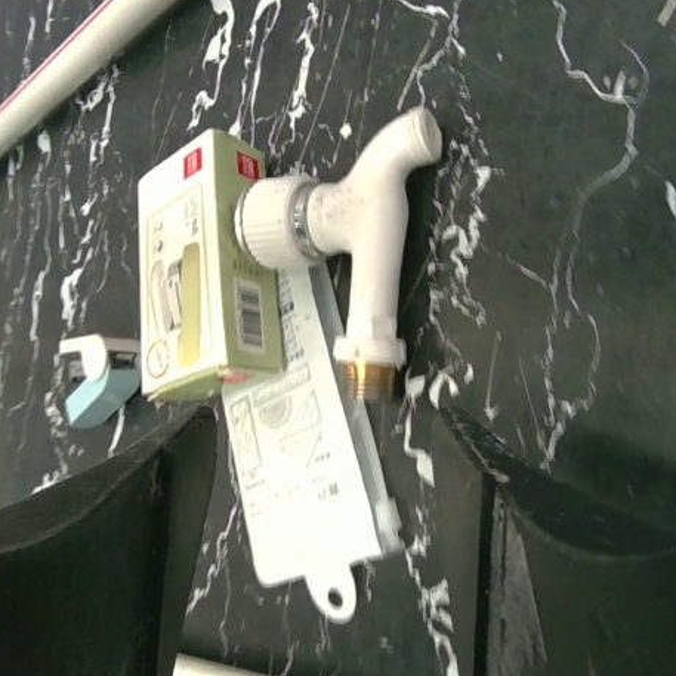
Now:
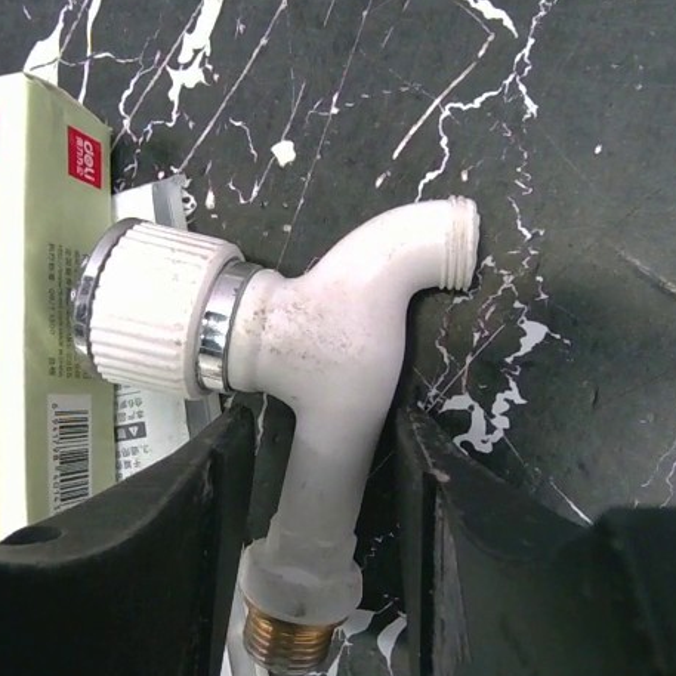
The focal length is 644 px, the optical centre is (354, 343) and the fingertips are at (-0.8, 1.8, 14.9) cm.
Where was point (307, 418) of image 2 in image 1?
[353, 247]
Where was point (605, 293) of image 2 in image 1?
[518, 135]
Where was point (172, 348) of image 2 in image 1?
[280, 233]
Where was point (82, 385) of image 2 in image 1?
[255, 277]
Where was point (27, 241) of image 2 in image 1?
[217, 203]
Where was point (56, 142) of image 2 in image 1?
[230, 158]
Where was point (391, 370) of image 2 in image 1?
[397, 211]
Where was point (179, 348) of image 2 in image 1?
[283, 232]
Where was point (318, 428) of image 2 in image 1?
[360, 249]
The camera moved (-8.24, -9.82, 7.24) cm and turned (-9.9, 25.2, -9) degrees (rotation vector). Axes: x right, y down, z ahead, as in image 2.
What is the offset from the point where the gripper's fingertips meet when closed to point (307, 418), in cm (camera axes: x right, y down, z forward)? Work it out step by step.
In image 1: (353, 247)
Lens distortion: small
Corrected for the turn = (353, 247) rotated by (9.9, -25.2, 9) degrees = (71, 88)
Parallax in y = 88 - 418 = -330 px
Pixels from centre = 88 - 343 = -255 px
Depth = (focal length · move down - pixels from centre · move ahead) / parallax = (644 · (-9.82) - (-255) · 7.24) / (-330) = (-6324.08 - (-1846.2)) / (-330) = -4477.88 / (-330) = 13.6 cm
Right of the camera = (x - centre x) · depth / focal length = (307 - 354) · 13.6 / 644 = -1.0 cm
Down from the camera = (y - centre y) · depth / focal length = (418 - 343) · 13.6 / 644 = 1.6 cm
From the fingertips = (right, down, depth) - fingertips = (-1.0, 1.6, 13.6) - (-0.8, 1.8, 14.9) = (-0.2, -0.2, -1.3) cm
Between the fingers? maybe
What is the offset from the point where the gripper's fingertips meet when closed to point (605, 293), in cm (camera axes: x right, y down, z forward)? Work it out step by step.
In image 1: (518, 135)
Lens distortion: small
Corrected for the turn = (518, 135) rotated by (9.9, -25.2, 9) degrees = (273, 17)
Parallax in x = 273 - 605 = -332 px
Pixels from centre = 273 - 354 = -81 px
Depth = (focal length · move right - pixels from centre · move ahead) / parallax = (644 · (-8.24) - (-81) · 7.24) / (-332) = (-5306.56 - (-586.44)) / (-332) = -4720.12 / (-332) = 14.2 cm
Right of the camera = (x - centre x) · depth / focal length = (605 - 354) · 14.2 / 644 = 5.5 cm
Down from the camera = (y - centre y) · depth / focal length = (293 - 343) · 14.2 / 644 = -1.1 cm
From the fingertips = (right, down, depth) - fingertips = (5.5, -1.1, 14.2) - (-0.8, 1.8, 14.9) = (6.3, -2.9, -0.7) cm
Between the fingers? no
